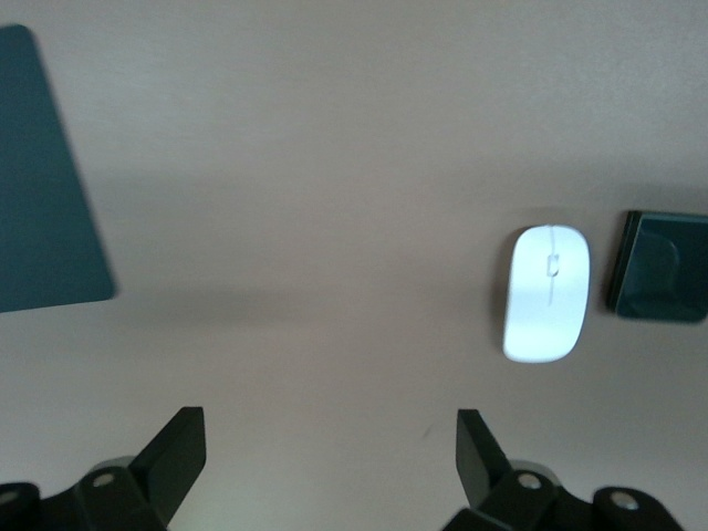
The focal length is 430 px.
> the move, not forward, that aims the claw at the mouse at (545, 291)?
5.9 inches to the right; 1.3 inches up
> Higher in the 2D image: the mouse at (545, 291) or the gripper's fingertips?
The mouse at (545, 291)
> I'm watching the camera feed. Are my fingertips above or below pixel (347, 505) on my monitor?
Above
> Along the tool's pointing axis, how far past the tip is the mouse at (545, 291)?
Around 6.1 inches
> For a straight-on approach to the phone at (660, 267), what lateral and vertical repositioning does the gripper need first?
9.4 inches to the right; 2.0 inches up
